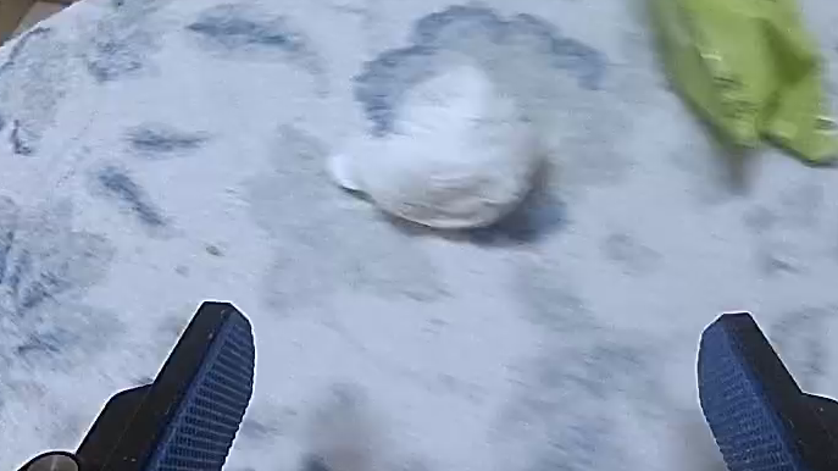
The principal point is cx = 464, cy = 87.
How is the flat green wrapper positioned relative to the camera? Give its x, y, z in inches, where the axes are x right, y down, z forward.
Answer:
2.7, -0.9, 7.3
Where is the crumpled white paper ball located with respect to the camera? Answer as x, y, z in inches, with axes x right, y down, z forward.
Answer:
-0.3, 0.4, 6.9
